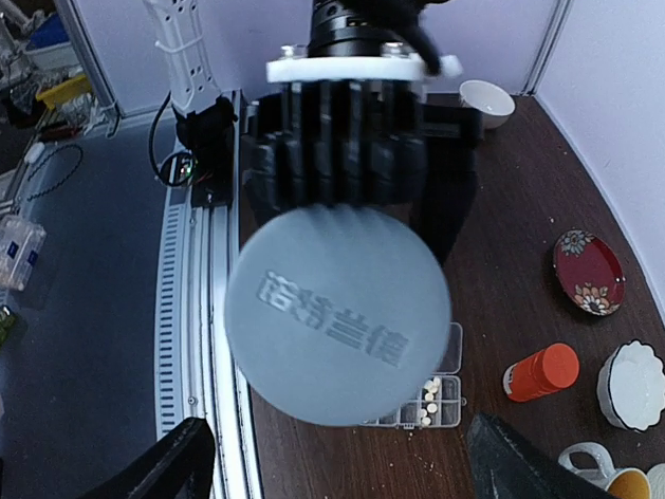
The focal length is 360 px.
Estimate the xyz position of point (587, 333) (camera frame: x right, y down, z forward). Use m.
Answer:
(0.392, 0.130, 0.445)

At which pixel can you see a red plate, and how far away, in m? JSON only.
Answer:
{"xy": [587, 272], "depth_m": 0.490}

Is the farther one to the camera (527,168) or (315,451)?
(527,168)

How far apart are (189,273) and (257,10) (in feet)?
1.613

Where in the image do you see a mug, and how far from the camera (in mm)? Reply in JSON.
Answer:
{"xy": [594, 470], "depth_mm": 282}

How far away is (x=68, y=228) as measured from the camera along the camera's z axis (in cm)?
53.0

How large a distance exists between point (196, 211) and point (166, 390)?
279mm

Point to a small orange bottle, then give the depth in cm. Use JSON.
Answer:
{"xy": [540, 372], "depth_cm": 32.6}

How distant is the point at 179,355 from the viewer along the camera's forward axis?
16.94 inches

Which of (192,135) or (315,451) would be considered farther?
(192,135)

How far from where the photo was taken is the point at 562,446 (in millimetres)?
365

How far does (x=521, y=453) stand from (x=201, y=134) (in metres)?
0.532

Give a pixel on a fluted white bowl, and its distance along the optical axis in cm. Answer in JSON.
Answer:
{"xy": [634, 387], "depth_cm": 38.4}

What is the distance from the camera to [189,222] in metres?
0.532

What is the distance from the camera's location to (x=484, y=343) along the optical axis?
445mm

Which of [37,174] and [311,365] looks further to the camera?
[37,174]

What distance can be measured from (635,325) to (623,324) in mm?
34

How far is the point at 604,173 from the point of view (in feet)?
1.966

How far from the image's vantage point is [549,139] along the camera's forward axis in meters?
0.661

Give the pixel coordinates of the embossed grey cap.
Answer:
(338, 314)

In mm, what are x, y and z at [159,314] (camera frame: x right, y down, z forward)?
(-243, 91, 458)

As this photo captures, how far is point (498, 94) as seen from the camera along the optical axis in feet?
2.094
